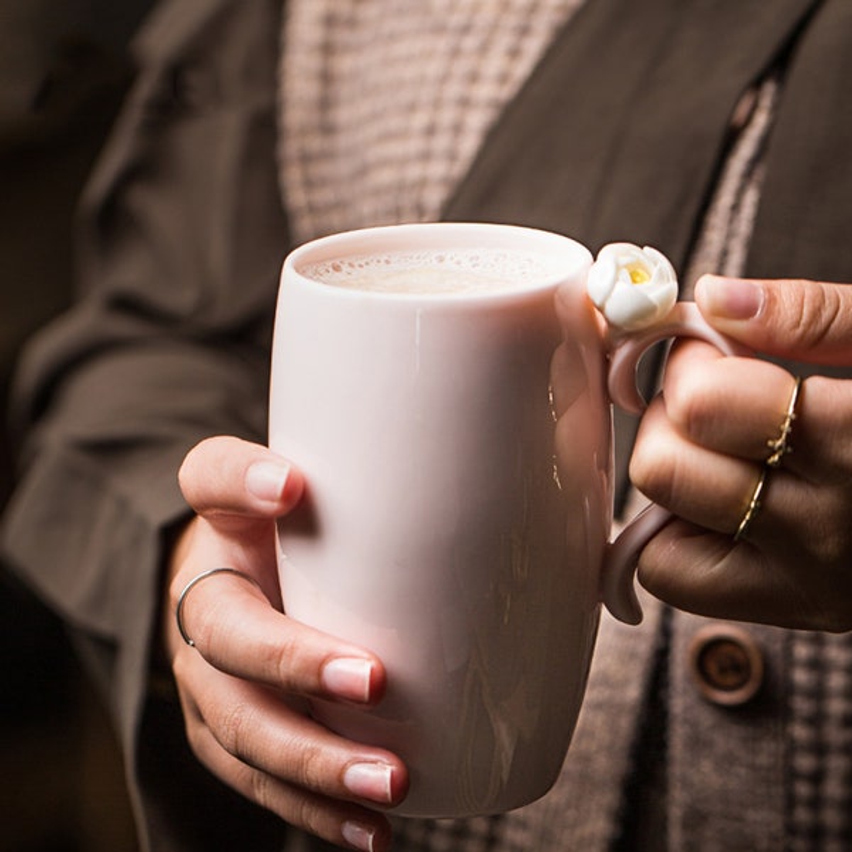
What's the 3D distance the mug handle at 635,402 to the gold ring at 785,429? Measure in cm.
approximately 3.5 cm
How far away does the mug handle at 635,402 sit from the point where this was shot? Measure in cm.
approximately 37.1 cm
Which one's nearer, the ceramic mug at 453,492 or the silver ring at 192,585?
the ceramic mug
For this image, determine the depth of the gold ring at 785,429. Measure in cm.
approximately 35.0 cm
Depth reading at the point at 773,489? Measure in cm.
approximately 36.0 cm
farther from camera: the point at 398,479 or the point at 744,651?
the point at 744,651
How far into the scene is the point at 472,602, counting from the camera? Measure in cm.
approximately 35.5 cm
